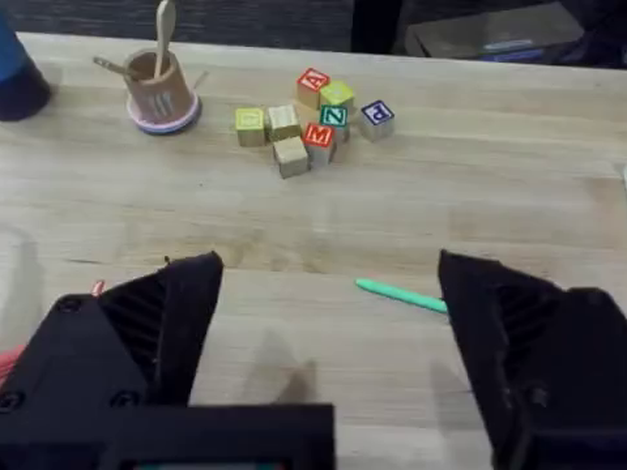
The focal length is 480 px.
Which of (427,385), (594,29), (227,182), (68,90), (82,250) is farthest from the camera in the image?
(594,29)

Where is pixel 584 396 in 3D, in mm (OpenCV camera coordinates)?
(62, 37, 108)

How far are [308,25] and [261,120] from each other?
5.535 ft

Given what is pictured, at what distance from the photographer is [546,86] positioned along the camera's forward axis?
1.973 feet

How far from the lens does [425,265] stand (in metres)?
0.479

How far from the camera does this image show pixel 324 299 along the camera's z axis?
460 mm

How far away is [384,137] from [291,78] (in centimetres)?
14.4

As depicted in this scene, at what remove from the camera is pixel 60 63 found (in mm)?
602

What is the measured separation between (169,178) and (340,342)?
0.841 ft

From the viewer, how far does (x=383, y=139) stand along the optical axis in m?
0.554

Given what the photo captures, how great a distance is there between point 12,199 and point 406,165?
42.3 centimetres

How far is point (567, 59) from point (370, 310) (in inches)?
73.09

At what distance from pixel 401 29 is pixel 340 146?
1.594 metres

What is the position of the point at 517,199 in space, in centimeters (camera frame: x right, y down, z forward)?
(22.5, -4.0, 51.9)

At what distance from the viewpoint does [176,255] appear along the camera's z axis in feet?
1.574

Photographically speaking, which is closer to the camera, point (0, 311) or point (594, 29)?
point (0, 311)

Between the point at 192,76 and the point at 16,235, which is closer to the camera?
the point at 16,235

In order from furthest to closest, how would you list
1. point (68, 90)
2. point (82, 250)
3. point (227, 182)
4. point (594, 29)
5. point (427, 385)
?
point (594, 29) > point (68, 90) > point (227, 182) > point (82, 250) > point (427, 385)

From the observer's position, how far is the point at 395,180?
52.7 cm

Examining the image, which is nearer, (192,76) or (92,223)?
(92,223)

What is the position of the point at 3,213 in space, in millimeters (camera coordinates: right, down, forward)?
(-318, -22, 498)

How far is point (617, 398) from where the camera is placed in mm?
106

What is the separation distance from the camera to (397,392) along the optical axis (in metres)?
0.421
